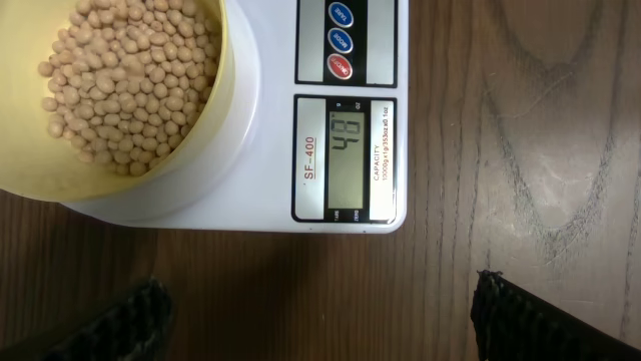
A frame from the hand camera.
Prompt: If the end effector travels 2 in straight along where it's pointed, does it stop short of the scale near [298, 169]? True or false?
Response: true

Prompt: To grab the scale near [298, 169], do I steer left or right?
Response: left

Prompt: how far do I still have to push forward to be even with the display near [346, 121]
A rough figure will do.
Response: 4 in

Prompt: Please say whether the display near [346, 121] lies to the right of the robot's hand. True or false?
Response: true

